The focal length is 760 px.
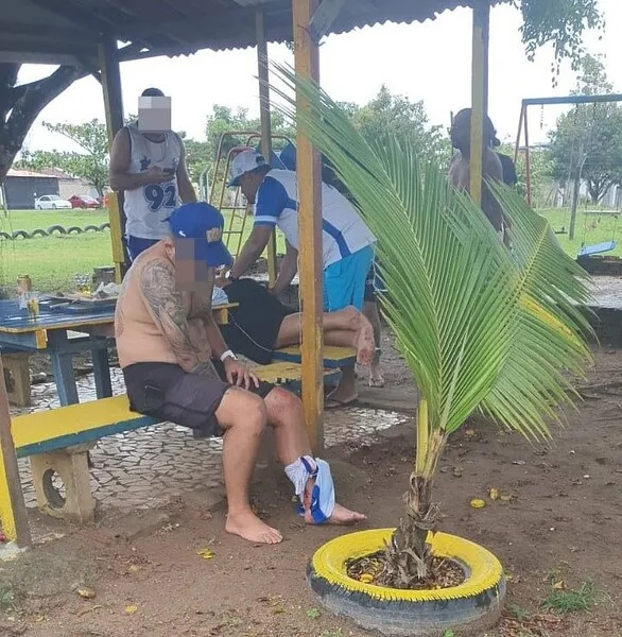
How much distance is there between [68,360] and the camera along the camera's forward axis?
4.16 metres

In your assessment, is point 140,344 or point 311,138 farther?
point 140,344

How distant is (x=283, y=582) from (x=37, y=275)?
11.3 meters

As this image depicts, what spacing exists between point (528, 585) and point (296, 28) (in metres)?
2.51

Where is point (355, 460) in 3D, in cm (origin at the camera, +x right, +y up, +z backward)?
(25, -79, -428)

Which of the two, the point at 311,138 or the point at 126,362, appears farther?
the point at 126,362

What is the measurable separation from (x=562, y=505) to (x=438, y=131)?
6.75 feet

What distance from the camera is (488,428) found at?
16.1ft

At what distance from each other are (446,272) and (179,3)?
5078 millimetres

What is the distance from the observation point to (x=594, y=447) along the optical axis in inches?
177

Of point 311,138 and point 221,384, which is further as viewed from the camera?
point 221,384

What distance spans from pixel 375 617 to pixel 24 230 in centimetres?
2348

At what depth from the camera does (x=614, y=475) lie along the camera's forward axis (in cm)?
403

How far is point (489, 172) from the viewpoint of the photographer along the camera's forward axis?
530cm

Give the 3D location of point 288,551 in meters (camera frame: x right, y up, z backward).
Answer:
(-0.09, -0.96, -3.14)

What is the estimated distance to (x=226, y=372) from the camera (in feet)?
12.1

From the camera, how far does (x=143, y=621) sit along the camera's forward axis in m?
2.60

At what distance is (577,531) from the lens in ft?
11.0

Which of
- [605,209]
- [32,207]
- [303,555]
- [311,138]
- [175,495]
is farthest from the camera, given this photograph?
[32,207]

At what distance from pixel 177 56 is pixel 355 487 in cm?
504

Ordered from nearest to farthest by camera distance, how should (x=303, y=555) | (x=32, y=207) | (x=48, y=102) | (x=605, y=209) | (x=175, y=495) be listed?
(x=303, y=555), (x=175, y=495), (x=48, y=102), (x=605, y=209), (x=32, y=207)

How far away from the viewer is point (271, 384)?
3.59 m

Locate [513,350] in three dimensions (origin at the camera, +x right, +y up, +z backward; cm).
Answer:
(62, -10, -236)
